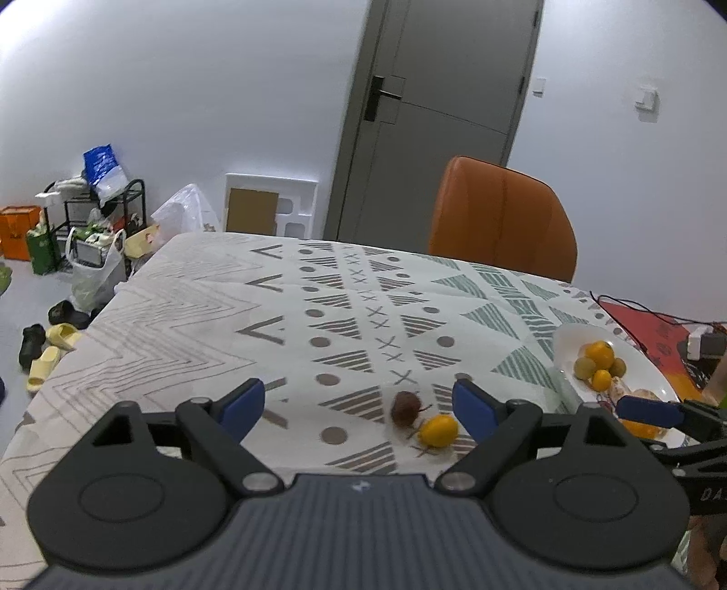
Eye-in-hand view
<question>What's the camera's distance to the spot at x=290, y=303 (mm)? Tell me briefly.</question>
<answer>That's 335 mm.</answer>
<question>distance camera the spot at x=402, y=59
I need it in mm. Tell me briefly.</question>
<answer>Somewhere near 1272 mm.</answer>
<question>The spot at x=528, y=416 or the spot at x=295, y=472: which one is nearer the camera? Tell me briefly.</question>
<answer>Looks like the spot at x=528, y=416.</answer>
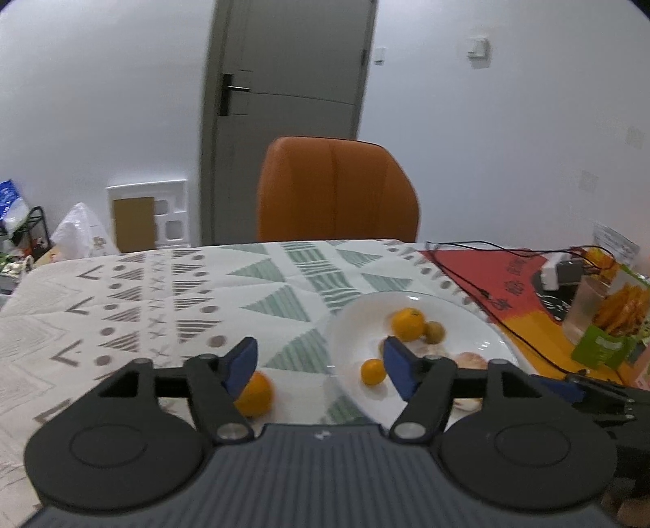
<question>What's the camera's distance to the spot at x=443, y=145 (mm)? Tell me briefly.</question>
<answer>That's 1052 mm.</answer>
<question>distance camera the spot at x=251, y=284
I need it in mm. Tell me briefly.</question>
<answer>Somewhere near 383 mm.</answer>
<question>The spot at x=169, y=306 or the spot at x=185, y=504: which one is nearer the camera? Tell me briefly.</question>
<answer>Looks like the spot at x=185, y=504.</answer>
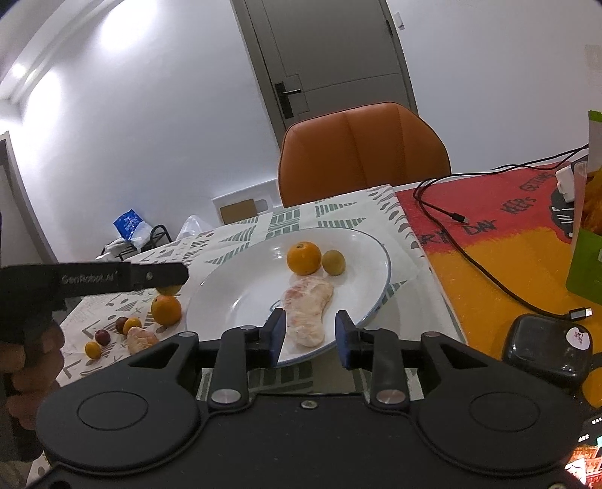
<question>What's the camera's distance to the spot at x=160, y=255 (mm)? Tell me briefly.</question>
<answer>That's 554 mm.</answer>
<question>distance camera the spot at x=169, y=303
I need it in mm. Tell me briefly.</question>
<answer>Somewhere near 309 mm.</answer>
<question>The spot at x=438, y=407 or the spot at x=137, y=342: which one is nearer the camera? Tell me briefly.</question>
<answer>Looks like the spot at x=438, y=407.</answer>
